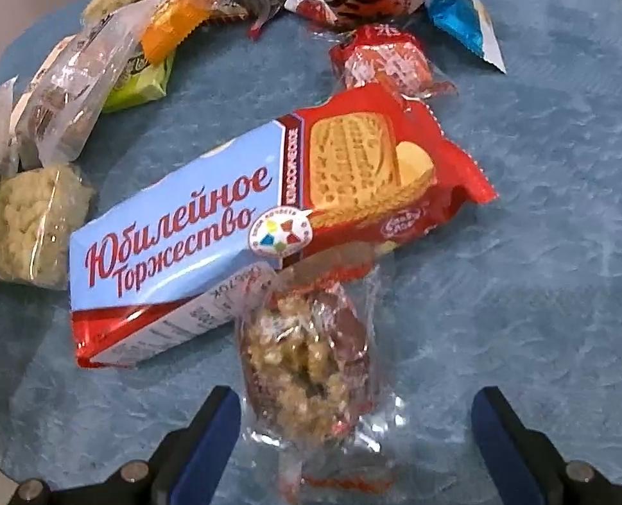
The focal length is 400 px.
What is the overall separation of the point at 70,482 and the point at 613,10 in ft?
1.46

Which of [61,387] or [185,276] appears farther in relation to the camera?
[61,387]

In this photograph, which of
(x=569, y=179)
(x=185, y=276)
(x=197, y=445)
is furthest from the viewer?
(x=569, y=179)

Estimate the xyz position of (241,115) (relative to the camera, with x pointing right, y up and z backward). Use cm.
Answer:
(-3.7, 7.1, -19.2)

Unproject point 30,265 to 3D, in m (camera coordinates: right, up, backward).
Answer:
(-0.141, -0.003, -0.160)

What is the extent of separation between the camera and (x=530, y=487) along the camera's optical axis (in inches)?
2.43

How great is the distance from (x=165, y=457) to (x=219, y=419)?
0.80 inches

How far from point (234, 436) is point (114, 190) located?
0.15 metres

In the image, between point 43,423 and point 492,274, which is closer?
point 492,274

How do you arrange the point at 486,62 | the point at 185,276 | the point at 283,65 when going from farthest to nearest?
the point at 283,65
the point at 486,62
the point at 185,276

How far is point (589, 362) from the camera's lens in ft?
0.39

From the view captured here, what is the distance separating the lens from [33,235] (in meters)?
0.17

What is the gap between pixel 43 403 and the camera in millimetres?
164

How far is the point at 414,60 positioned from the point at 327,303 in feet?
0.37

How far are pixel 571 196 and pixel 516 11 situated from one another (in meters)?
0.13

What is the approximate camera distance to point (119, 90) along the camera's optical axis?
0.684 ft

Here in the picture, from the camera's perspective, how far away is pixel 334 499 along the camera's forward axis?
12.5cm

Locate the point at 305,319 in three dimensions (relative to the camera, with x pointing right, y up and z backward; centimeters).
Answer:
(-0.2, -2.0, -11.9)

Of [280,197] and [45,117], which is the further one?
[45,117]

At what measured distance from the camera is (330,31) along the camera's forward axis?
0.633ft

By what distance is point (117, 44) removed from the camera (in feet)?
0.56

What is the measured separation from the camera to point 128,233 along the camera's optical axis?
13.4 centimetres

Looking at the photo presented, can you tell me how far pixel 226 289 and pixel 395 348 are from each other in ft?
0.21
